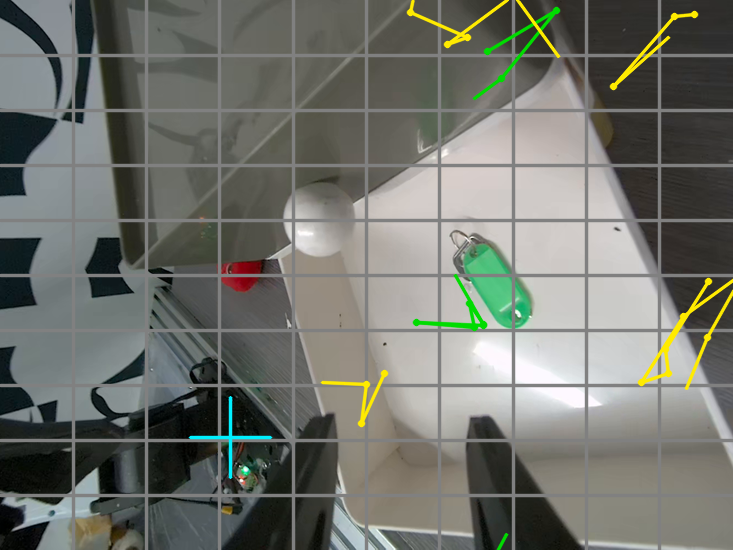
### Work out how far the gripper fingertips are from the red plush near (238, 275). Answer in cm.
42cm in a straight line.

